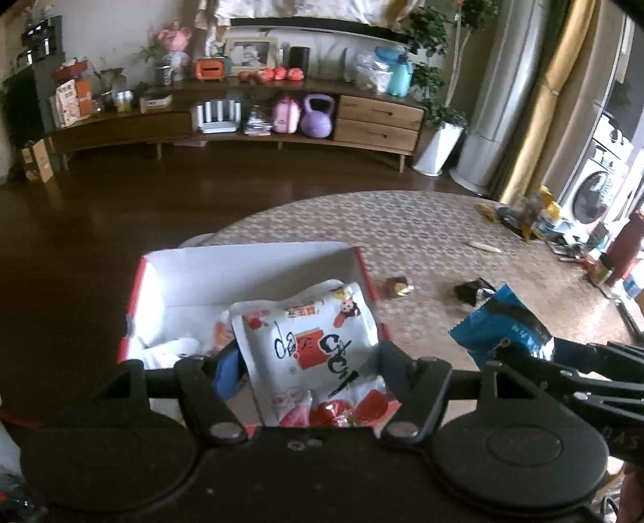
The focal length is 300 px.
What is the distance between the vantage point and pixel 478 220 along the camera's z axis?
0.683 metres

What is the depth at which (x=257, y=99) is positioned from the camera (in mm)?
1643

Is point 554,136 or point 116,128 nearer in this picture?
point 554,136

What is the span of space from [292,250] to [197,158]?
5.441 ft

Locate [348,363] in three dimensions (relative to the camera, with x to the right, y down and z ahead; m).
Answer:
(0.015, 0.041, 0.134)

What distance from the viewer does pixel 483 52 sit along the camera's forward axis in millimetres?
1287

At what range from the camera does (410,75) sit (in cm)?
142.7

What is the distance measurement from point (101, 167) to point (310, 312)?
86.73 inches

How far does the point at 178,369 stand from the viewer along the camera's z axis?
3.67 inches

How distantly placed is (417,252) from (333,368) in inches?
18.89

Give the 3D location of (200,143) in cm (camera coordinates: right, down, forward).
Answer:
(-77.9, -88.2, 178.5)

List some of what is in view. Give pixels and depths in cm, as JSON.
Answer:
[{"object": "white snack bag", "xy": [310, 342], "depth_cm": 13.5}, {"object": "blue packet", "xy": [499, 322], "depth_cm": 15.1}]

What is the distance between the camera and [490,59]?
127.2 cm

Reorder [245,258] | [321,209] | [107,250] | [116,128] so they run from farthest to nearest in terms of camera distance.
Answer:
[116,128]
[107,250]
[321,209]
[245,258]

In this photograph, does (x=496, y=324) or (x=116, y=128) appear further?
(x=116, y=128)

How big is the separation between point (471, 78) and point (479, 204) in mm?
1399

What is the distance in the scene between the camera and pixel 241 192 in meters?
1.500

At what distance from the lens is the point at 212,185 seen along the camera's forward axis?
1524 millimetres
